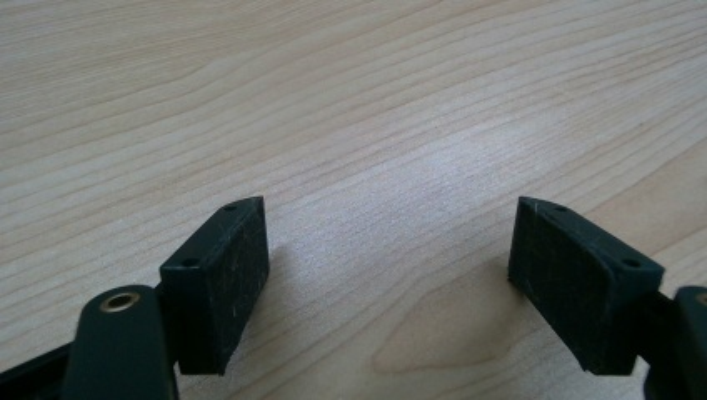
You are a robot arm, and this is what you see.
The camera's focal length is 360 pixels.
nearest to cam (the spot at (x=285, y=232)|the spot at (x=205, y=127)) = the spot at (x=285, y=232)
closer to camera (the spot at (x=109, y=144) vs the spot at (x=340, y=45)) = the spot at (x=109, y=144)
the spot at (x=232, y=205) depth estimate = 8 centimetres
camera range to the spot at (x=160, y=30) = 16 centimetres
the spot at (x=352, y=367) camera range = 9 centimetres
